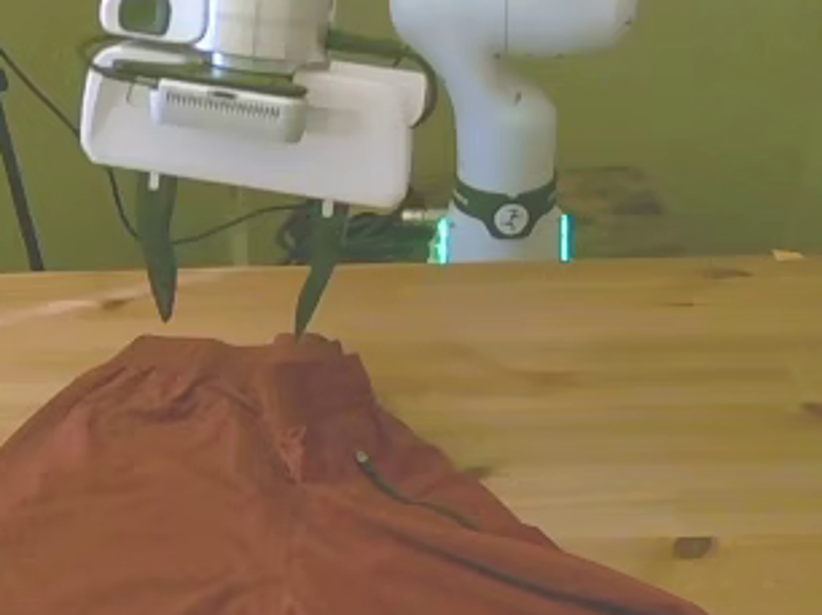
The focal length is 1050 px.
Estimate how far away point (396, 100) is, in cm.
60.3
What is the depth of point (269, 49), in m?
0.580
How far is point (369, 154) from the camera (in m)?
0.616
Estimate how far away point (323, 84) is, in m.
0.605
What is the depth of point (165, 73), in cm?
60.9
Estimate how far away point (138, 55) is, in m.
0.604
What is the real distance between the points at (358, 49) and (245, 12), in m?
0.073
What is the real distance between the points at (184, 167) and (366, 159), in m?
0.111
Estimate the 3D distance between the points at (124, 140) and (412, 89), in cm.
17.5
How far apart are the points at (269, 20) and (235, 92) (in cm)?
4.8
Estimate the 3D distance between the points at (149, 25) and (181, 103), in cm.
5.0
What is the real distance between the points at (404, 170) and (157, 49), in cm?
15.7
